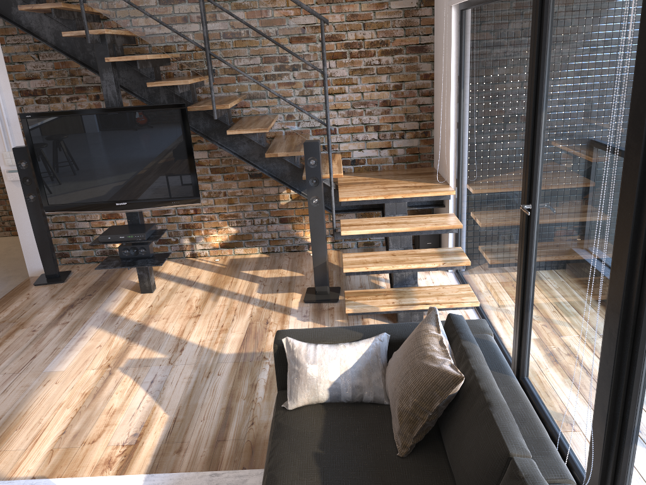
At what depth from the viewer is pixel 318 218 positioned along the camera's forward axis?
4.11 meters

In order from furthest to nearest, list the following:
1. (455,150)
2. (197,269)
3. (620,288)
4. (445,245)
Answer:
(197,269) > (445,245) > (455,150) > (620,288)

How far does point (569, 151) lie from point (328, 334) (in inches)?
51.1

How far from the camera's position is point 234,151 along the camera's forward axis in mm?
4575

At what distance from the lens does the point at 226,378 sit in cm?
334

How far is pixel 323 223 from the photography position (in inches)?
162

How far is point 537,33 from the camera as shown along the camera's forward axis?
253 cm

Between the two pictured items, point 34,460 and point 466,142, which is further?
point 466,142

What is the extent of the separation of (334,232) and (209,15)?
1.72 m

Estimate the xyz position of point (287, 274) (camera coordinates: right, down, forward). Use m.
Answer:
(-0.31, 0.20, 4.84)

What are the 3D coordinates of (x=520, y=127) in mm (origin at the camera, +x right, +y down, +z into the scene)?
(1015, -635, 2869)

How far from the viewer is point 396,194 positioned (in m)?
4.24

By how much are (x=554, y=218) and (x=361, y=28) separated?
2.84 m

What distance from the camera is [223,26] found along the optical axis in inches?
149

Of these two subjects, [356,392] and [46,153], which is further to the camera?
[46,153]

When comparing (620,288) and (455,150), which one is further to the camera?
(455,150)

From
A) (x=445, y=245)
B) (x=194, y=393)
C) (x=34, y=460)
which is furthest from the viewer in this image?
(x=445, y=245)

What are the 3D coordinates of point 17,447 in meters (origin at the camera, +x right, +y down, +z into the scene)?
(-1.56, 1.00, 2.86)

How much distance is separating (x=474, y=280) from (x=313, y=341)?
1921mm

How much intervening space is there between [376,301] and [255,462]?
4.86ft

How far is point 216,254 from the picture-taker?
5379mm

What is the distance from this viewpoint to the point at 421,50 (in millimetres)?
4734

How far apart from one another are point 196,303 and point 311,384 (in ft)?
7.36
